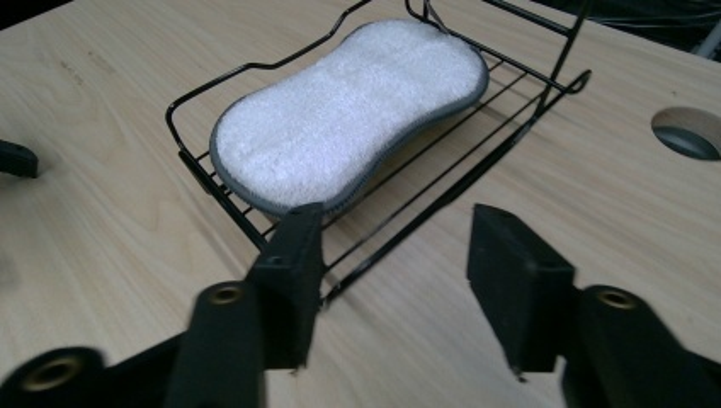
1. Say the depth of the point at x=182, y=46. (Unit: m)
about 0.337 m
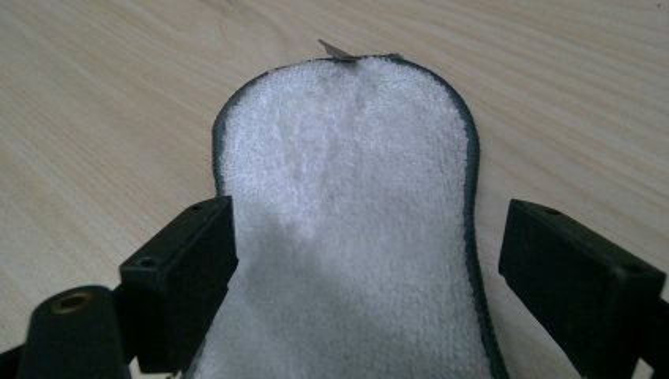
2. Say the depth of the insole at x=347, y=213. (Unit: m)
about 0.107 m
